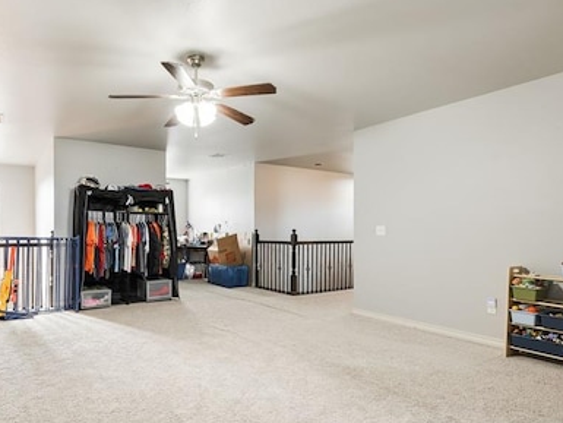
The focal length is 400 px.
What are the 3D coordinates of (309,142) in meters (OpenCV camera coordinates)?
(0.39, -1.09, 6.59)

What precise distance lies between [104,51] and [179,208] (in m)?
7.45

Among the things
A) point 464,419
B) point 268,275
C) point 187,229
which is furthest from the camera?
point 187,229

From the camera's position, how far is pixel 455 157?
4.73 meters

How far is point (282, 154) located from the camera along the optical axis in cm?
744

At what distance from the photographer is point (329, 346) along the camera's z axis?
400 cm

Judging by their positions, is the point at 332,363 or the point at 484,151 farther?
the point at 484,151

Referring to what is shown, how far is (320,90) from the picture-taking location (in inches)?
165

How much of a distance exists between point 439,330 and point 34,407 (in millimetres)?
4148

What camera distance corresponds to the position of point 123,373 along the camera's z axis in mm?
2941

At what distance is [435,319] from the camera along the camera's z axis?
482 cm

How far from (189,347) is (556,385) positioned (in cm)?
296

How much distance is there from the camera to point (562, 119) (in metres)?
4.02

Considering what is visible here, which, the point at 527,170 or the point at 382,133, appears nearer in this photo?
the point at 527,170

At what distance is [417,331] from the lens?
476cm

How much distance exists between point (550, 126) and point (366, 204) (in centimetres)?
215

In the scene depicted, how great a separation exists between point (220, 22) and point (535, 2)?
6.56 ft

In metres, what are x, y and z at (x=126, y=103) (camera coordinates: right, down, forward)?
(-1.75, -1.21, 4.30)

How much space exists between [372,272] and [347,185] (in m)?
4.83

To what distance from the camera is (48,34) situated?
2769 millimetres

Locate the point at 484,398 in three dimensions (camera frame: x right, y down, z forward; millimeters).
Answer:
(1365, 1292, 2888)

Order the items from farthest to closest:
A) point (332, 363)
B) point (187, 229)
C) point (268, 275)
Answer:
point (187, 229), point (268, 275), point (332, 363)
